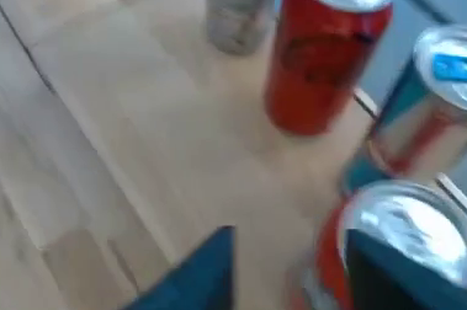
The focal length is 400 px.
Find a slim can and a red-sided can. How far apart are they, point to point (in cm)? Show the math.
Slim can: pixel (458, 90), depth ≈ 17.7 cm
Red-sided can: pixel (335, 14), depth ≈ 20.8 cm
Gap in the image plane ≈ 6.8 cm
Depth gap = 20.8 - 17.7 = 3.1 cm
Straight-line distance = sqrt(gap in the image plane^2 + depth gap^2) = sqrt(6.8^2 + 3.1^2) = 7.5 cm
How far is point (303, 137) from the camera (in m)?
0.31
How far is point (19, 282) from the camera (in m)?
0.29
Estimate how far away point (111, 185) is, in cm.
33.0
